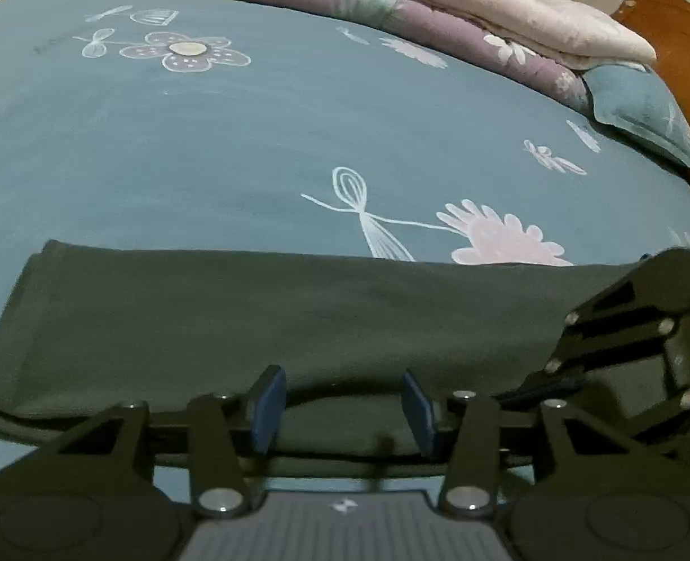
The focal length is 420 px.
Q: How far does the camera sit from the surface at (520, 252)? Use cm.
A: 34.8cm
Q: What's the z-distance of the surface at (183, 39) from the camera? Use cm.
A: 50.0cm
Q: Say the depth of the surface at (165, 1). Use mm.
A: 647mm
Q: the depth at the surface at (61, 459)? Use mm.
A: 61mm
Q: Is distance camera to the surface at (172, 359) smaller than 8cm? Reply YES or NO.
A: NO
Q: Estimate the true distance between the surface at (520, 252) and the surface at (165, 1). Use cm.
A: 79.8cm
